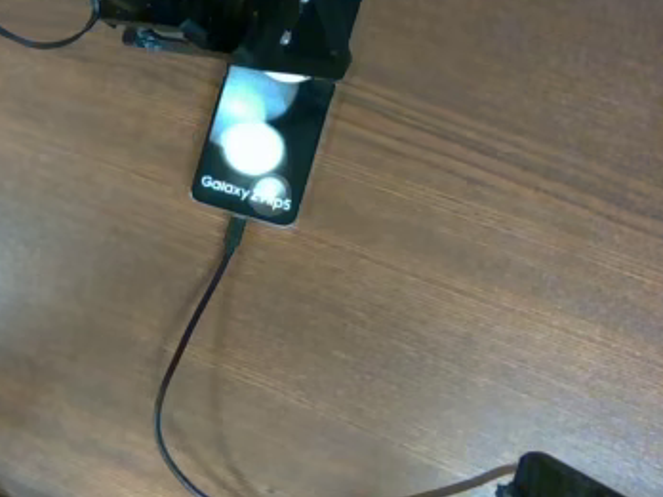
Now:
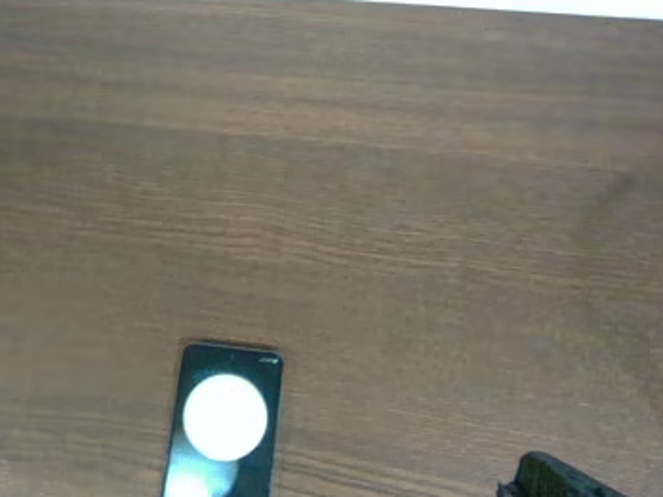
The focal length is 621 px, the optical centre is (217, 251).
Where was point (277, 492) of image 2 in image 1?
[333, 121]
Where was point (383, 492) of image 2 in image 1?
[443, 137]
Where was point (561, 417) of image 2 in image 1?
[659, 90]
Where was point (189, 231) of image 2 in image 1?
out of view
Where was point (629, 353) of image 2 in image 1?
out of view
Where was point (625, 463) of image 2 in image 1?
out of view
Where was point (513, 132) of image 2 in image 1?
out of view
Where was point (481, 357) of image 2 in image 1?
[590, 14]
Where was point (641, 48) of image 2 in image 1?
out of view
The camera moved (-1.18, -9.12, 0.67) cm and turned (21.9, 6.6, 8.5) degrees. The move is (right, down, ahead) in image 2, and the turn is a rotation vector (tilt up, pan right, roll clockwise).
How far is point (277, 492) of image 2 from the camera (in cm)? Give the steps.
In image 1: (333, 121)
Lens distortion: small
With the camera's turn undone = (333, 121) rotated by (-21.9, -6.6, -8.5) degrees = (256, 351)
Disparity in y = 351 - 492 = -141 px
Pixels from centre = 351 - 251 = 100 px
Depth = (focal length × move down - pixels from centre × move ahead) / disparity = (621 × (-9.12) - 100 × 0.67) / (-141) = (-5663.52 - 67) / (-141) = -5730.52 / (-141) = 40.6 cm
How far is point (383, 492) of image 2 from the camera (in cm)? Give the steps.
In image 1: (443, 137)
Lens distortion: small
With the camera's turn undone = (443, 137) rotated by (-21.9, -6.6, -8.5) degrees = (362, 350)
Disparity in y = 350 - 492 = -142 px
Pixels from centre = 350 - 251 = 99 px
Depth = (focal length × move down - pixels from centre × move ahead) / disparity = (621 × (-9.12) - 99 × 0.67) / (-142) = (-5663.52 - 66.33) / (-142) = -5729.85 / (-142) = 40.4 cm
